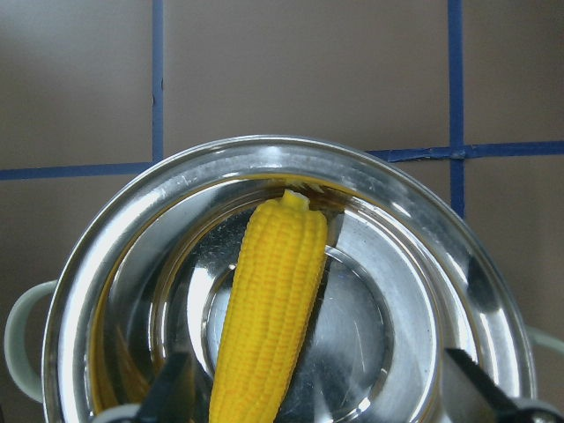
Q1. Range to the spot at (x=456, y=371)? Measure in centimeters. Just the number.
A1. 13.2

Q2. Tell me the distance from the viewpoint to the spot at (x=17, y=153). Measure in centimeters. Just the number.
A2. 36.9

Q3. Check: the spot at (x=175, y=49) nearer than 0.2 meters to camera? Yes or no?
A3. No.

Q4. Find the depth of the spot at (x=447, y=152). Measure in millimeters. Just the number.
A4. 304

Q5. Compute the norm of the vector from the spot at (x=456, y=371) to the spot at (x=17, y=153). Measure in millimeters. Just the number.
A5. 394

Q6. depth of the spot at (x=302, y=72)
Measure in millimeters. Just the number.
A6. 325

